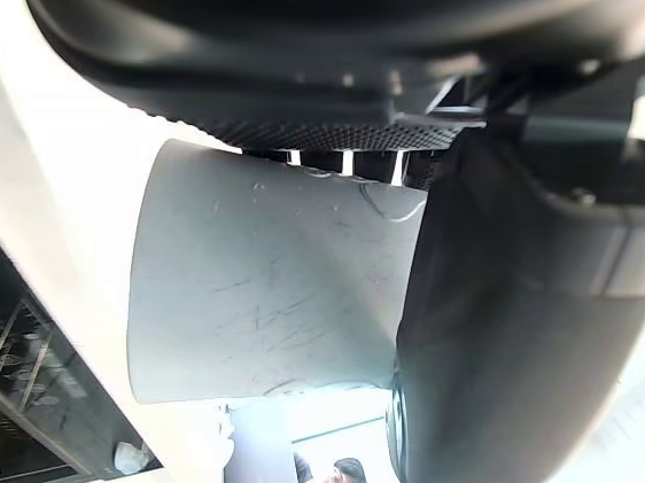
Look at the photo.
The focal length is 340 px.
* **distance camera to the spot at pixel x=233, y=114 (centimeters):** 6.4
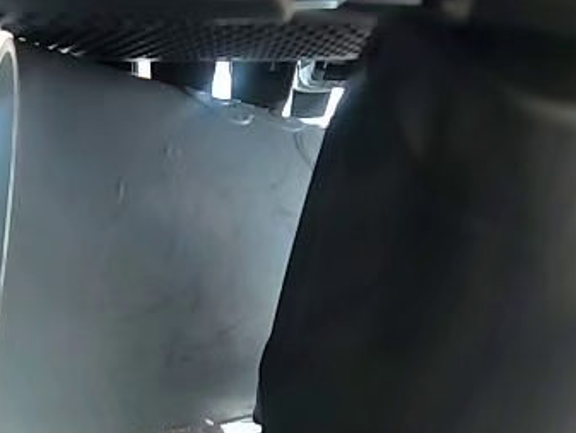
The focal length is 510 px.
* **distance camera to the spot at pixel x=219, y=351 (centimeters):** 8.7
